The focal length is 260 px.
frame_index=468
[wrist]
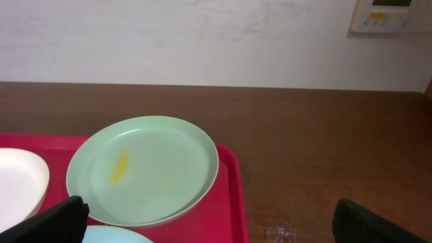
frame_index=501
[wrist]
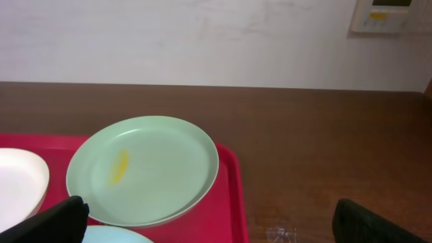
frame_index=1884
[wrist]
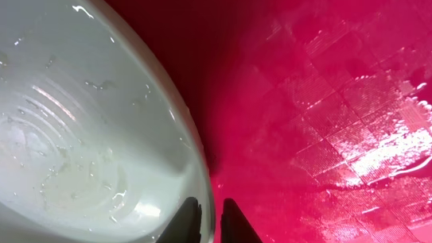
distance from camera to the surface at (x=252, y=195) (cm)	11
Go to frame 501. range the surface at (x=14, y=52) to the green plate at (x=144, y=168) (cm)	48
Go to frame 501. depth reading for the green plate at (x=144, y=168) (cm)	35
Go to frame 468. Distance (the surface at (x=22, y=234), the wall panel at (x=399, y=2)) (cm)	70
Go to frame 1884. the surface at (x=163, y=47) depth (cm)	8
